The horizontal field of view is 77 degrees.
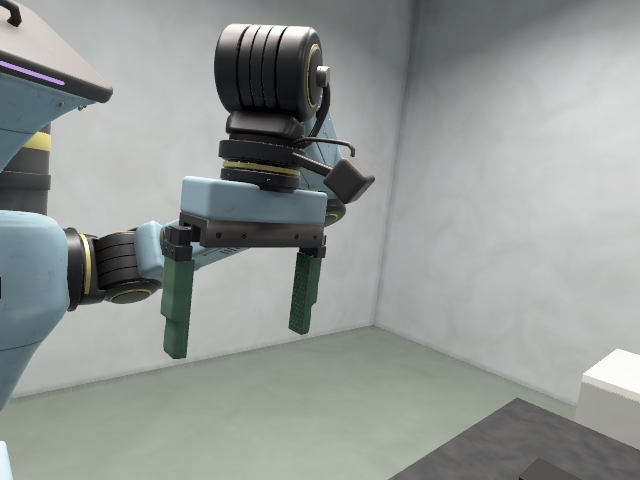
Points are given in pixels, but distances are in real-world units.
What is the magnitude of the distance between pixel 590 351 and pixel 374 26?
310.6 cm

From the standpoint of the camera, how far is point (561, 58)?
295.8 cm

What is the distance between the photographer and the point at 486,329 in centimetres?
334.3

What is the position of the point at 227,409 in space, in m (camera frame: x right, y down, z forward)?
(-0.532, 0.975, 2.312)

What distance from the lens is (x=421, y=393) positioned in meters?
2.795

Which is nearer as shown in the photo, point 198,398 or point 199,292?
point 198,398

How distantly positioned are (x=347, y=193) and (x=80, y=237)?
20.16 inches

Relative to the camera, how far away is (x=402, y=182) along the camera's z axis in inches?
156.66

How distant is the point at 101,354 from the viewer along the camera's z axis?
2444mm

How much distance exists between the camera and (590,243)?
9.220 ft

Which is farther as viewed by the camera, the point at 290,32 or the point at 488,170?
the point at 488,170

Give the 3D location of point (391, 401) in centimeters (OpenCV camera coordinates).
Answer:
(46.8, 105.7, 263.2)

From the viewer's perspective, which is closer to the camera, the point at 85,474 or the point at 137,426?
the point at 85,474

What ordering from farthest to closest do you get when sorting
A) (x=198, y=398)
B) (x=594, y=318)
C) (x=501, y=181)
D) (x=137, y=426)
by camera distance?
(x=501, y=181) → (x=594, y=318) → (x=198, y=398) → (x=137, y=426)

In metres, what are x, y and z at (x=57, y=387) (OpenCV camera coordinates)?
(-1.508, 0.847, 2.310)

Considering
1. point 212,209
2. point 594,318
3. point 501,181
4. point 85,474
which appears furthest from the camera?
point 501,181

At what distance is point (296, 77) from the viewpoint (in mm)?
280

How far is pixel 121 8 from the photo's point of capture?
2227 millimetres

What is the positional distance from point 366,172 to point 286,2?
10.322 ft

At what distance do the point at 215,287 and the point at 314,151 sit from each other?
2.659 m

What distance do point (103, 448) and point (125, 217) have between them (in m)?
1.241

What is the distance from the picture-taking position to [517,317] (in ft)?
10.378

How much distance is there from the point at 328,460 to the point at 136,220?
1.741 metres
